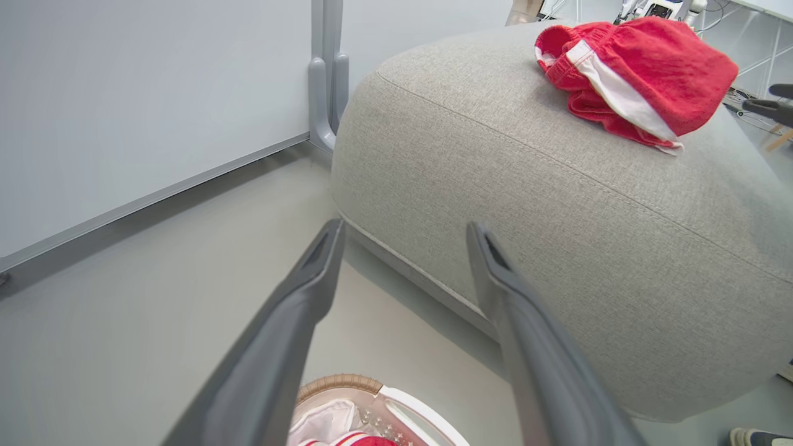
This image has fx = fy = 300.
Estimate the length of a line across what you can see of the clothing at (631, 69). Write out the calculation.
True span ~ 19.0 cm
Endpoints: (548, 28), (714, 111)
Span in pixels = sqrt((714 - 548)**2 + (111 - 28)**2) = 186 px
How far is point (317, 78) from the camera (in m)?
0.61
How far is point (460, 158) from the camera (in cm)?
32.1
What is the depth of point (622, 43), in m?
0.28
